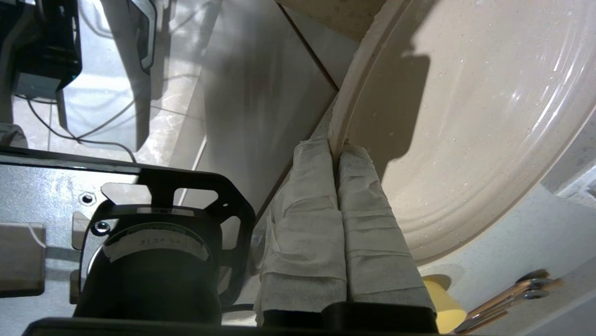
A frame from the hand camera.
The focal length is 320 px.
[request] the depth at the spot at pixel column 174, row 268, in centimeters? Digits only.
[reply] 19.2
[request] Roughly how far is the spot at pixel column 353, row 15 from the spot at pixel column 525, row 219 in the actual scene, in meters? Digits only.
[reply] 0.331
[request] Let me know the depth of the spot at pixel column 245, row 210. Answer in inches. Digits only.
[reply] 10.7
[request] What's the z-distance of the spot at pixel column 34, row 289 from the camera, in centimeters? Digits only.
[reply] 22.8
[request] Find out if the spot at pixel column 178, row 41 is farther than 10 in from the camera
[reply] Yes.
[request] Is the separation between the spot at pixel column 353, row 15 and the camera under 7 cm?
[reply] No.
